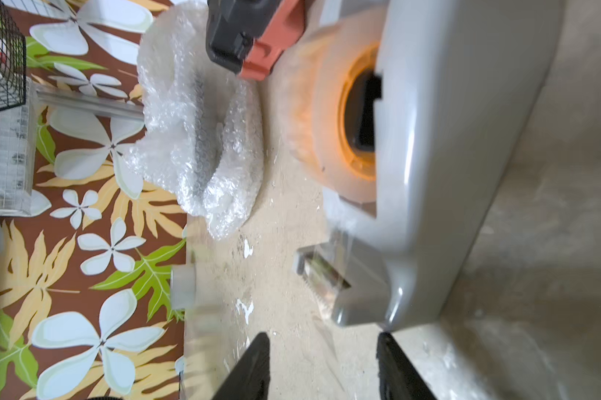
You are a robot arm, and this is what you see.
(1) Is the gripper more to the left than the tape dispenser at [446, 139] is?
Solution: Yes
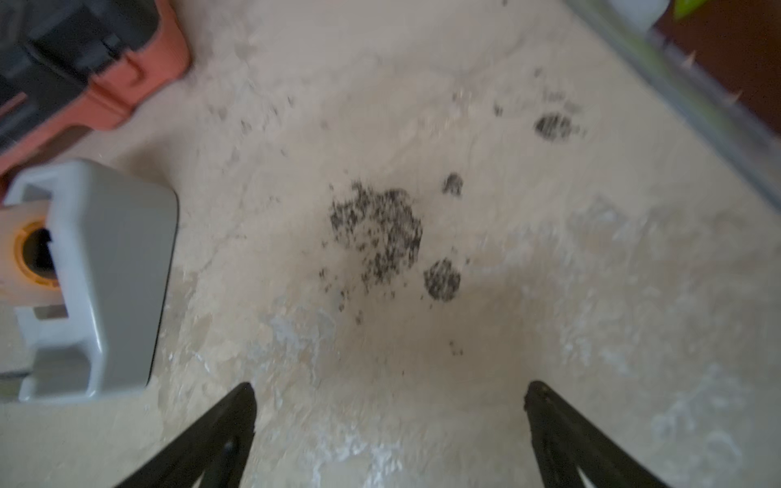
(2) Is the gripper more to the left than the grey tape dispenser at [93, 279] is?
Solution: No
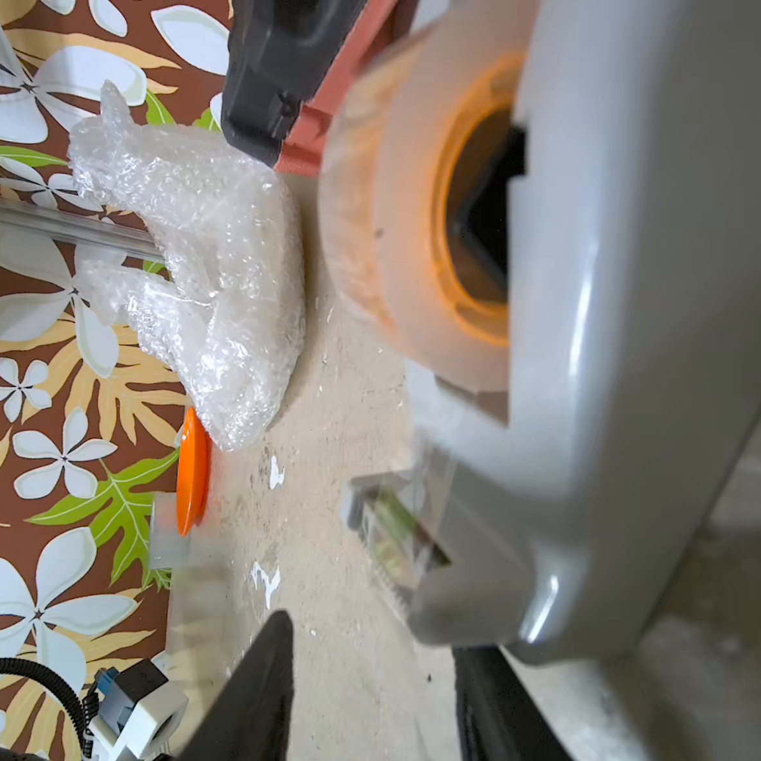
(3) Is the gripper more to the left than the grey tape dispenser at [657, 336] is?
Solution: Yes
